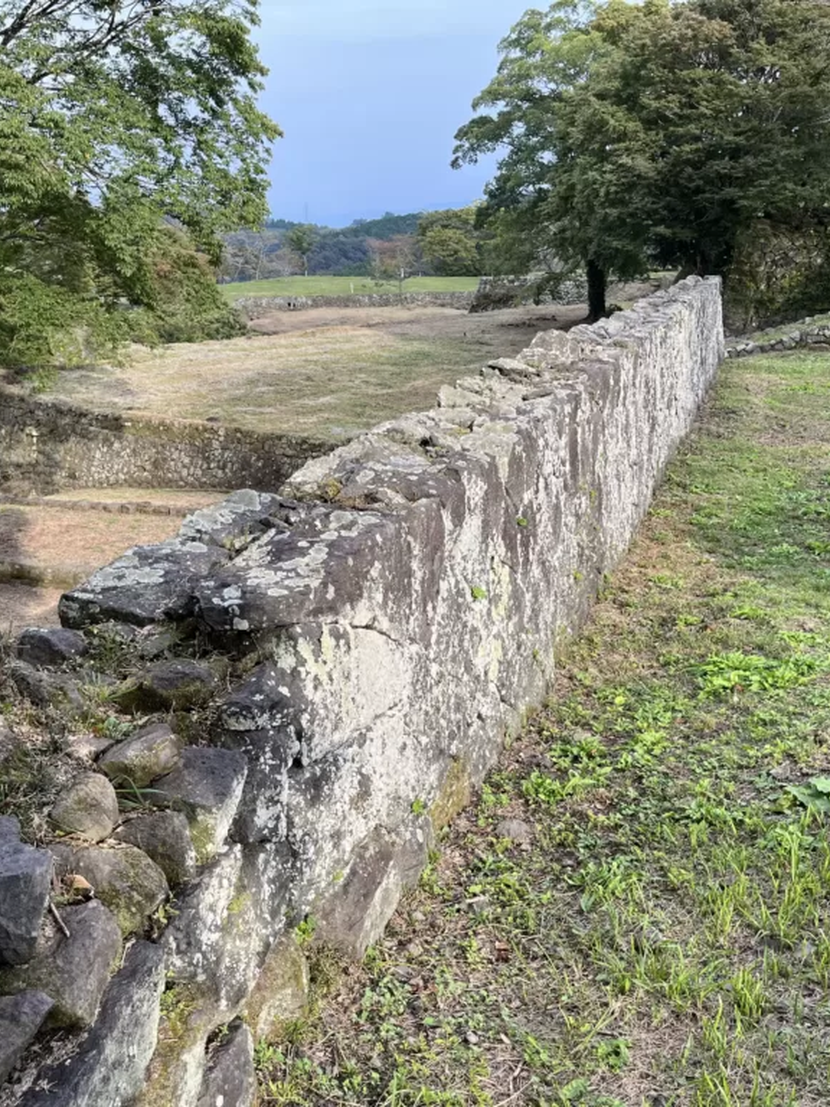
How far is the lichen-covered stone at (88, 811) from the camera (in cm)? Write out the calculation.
Edges: (48, 814), (119, 814)
Actual size ≈ 15.9 cm
Apparent size = 119 - 48 = 71 px
Focal length ≈ 930 px
Depth = focal length × actual size / apparent size = 930 × 15.9 / 71 = 208.3 cm
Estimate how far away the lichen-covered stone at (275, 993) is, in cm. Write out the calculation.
Edges: (299, 942), (253, 1037)
Actual size ≈ 29.6 cm
Apparent size = √((299 - 253)² + (1037 - 942)²) = 106 px
Depth = focal length × actual size / apparent size = 930 × 29.6 / 106 = 259.7 cm
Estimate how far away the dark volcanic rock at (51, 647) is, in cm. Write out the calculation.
Edges: (15, 647), (87, 647)
Actual size ≈ 20.6 cm
Apparent size = 87 - 15 = 72 px
Depth = focal length × actual size / apparent size = 930 × 20.6 / 72 = 266.1 cm
